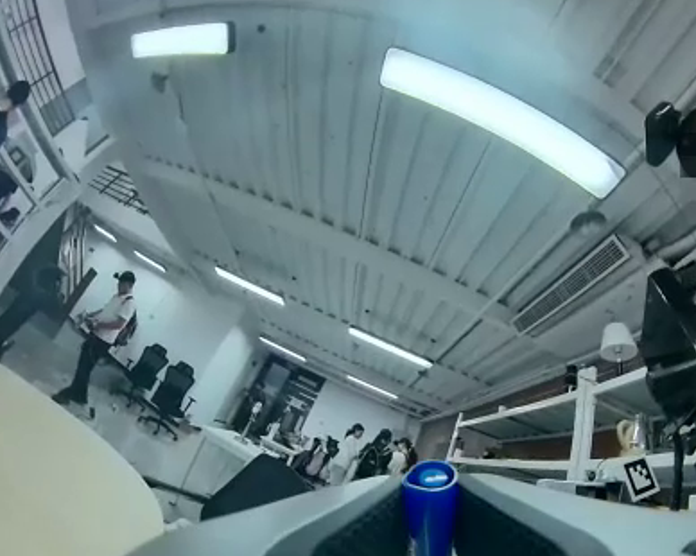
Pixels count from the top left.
1. I want to know how far the spot at pixel (180, 458) is from the camera. (in m) Answer in JSON.
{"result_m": 3.32}
2. What's the spatial distance between the spot at pixel (562, 411) and the spot at pixel (402, 273)? (in m) Answer in JSON.
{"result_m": 1.80}
3. camera to the spot at pixel (228, 243) distance pls
(in m) Answer in JSON.
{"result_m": 4.07}
